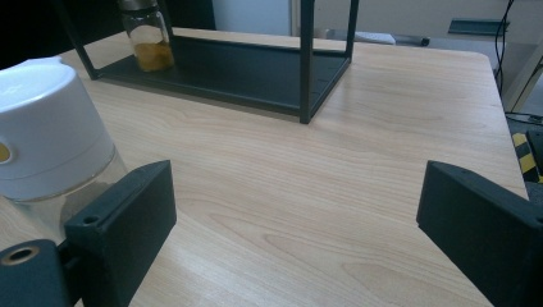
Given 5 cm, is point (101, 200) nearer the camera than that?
No.
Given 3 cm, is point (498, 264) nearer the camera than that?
No.
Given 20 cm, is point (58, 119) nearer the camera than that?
Yes.
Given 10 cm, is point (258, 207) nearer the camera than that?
No.
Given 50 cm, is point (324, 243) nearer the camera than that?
Yes.
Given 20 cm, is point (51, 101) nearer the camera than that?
Yes.
